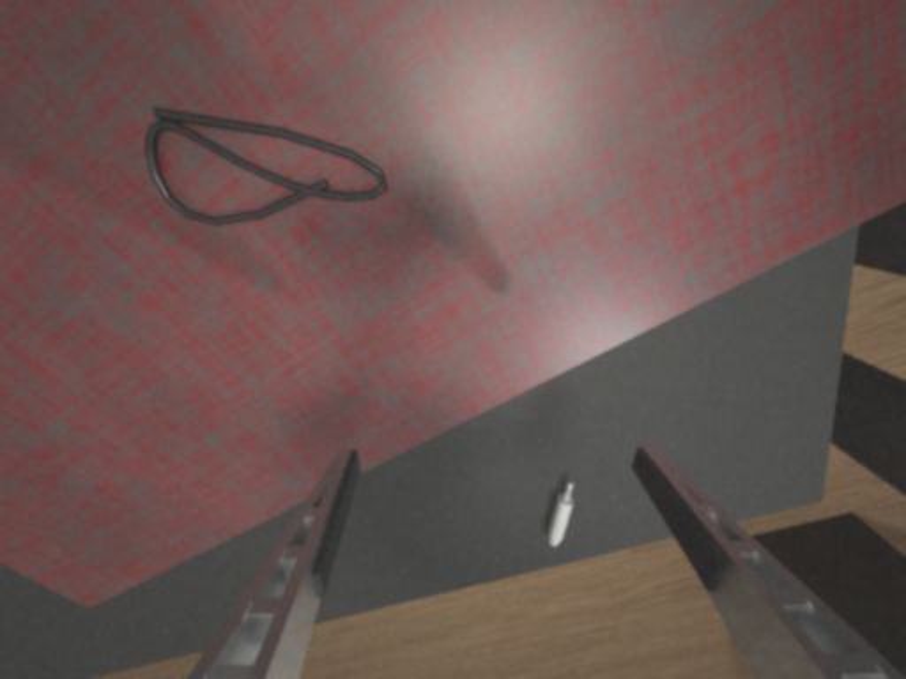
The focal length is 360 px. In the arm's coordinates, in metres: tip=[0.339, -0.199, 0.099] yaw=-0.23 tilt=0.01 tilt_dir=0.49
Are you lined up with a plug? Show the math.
Plug: at (560, 515)
Spot straight below the gripper: (479, 359)
Gap right in the image ≈ 0.053 m
Gap up in the image ≈ -0.106 m
Image right, in the arm's axes = (cos(yaw), sin(yaw)) = (cos(-0.23), sin(-0.23)) = (0.974, -0.228)
Image up, in the arm's axes = (-sin(yaw), cos(yaw)) = (0.228, 0.974)
Move = gap right · image right + gap up · image up = 0.053 · (0.974, -0.228) + (-0.106) · (0.228, 0.974) = (0.027, -0.115) m
New position = tip + move = (0.339, -0.199) + (0.027, -0.115) = (0.366, -0.314) m
Distance to move = √(0.027² + (-0.115)²) = 0.118 m
Lined up (within 0.02 m)? 0.118 ≥ 0.02, so no
